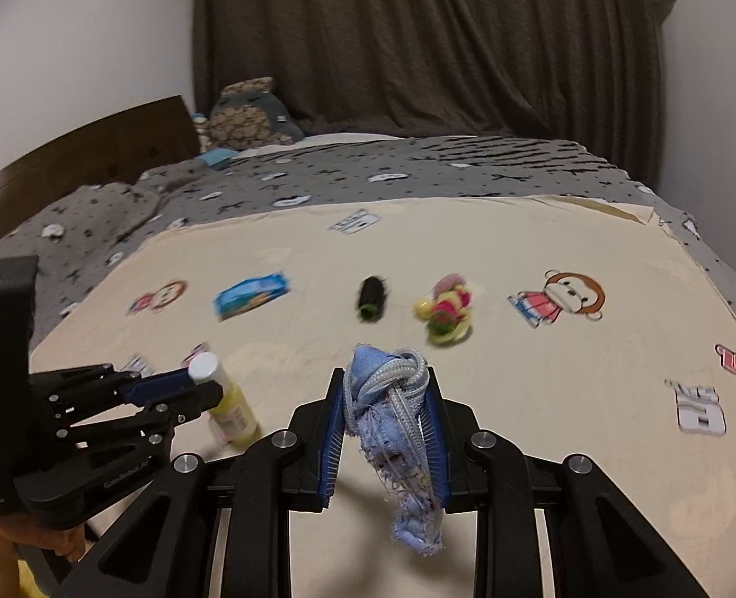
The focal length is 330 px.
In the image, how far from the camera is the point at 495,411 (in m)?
0.227

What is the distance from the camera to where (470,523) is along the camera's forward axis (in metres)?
0.161

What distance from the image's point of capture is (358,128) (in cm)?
144.1

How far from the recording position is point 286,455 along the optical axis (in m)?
0.072

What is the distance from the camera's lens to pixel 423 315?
1.062ft

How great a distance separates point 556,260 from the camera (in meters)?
0.371

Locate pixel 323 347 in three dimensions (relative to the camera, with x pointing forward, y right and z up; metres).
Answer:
(0.315, -0.043, -0.047)

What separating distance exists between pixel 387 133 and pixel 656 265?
131.3 cm

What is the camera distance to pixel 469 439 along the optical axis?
75 millimetres

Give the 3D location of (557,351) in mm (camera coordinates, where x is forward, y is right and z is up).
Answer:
(260, 173, -48)

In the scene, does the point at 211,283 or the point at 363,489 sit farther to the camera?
the point at 211,283

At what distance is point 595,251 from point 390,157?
0.670m

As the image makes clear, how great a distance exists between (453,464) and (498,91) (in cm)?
153.6

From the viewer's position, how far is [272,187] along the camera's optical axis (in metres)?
0.826

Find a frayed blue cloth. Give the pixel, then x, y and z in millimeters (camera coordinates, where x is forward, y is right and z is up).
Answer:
(407, 481), at (101, 13, -63)

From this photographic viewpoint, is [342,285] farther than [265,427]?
Yes

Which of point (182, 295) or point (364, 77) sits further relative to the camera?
point (364, 77)

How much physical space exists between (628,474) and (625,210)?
0.472 m

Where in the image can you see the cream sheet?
(593, 428)
